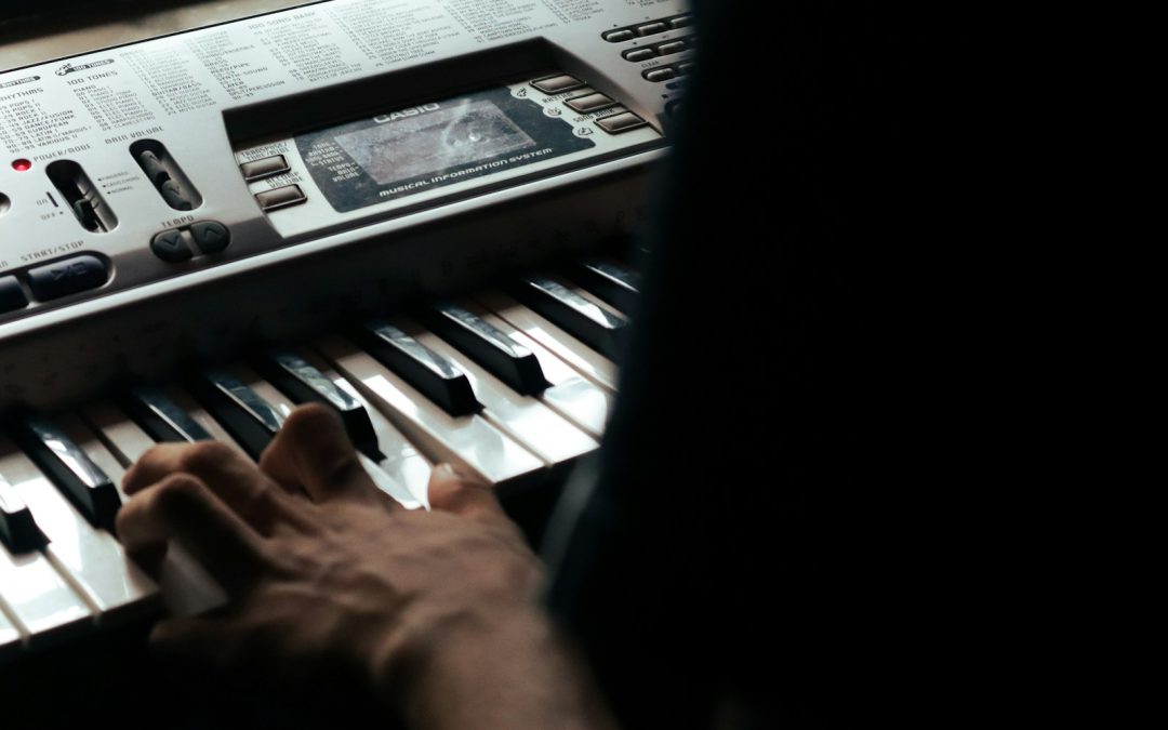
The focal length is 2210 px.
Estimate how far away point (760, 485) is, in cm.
64.9
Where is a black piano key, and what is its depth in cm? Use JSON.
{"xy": [488, 347], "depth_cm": 97.9}
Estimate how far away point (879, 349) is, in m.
0.628
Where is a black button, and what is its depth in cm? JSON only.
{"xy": [67, 277], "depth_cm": 94.0}
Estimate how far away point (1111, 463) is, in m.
0.637
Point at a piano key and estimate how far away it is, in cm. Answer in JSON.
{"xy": [432, 420], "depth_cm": 93.5}
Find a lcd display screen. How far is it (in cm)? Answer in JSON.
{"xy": [435, 142], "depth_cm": 106.9}
